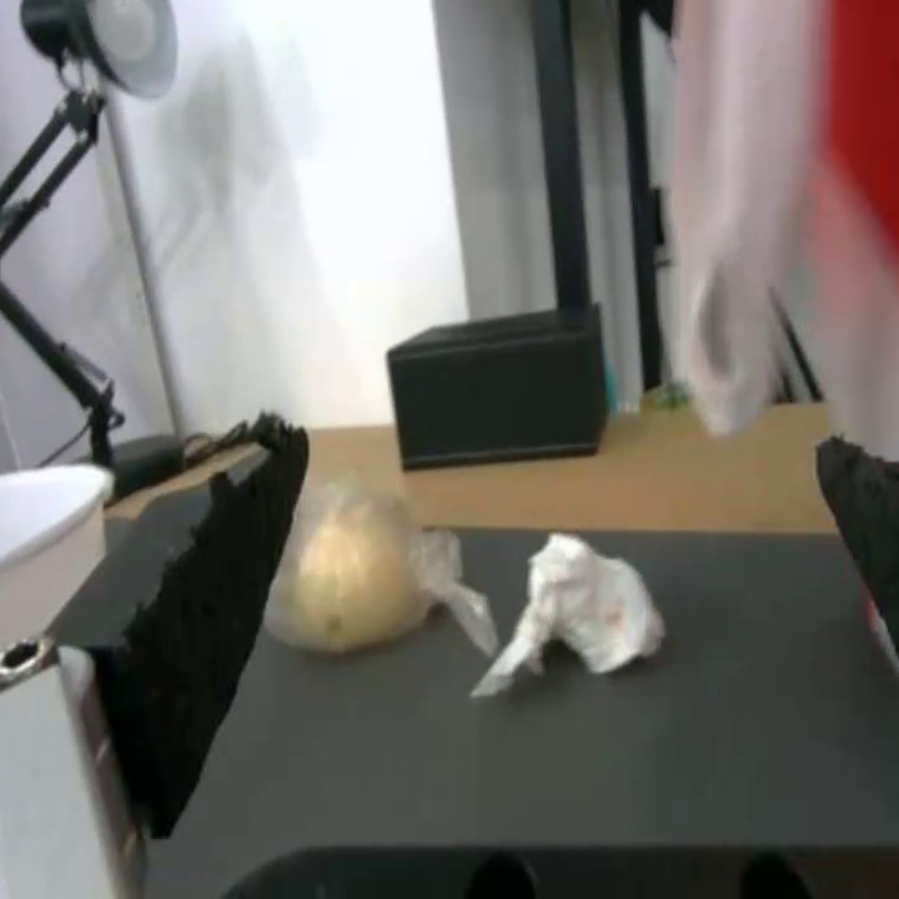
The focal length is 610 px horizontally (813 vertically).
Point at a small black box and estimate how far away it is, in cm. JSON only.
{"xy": [497, 388], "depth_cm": 57.8}
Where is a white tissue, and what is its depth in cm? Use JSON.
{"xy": [589, 601], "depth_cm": 30.4}
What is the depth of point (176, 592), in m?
0.084
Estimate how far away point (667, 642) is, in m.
0.315
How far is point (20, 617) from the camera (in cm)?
27.0
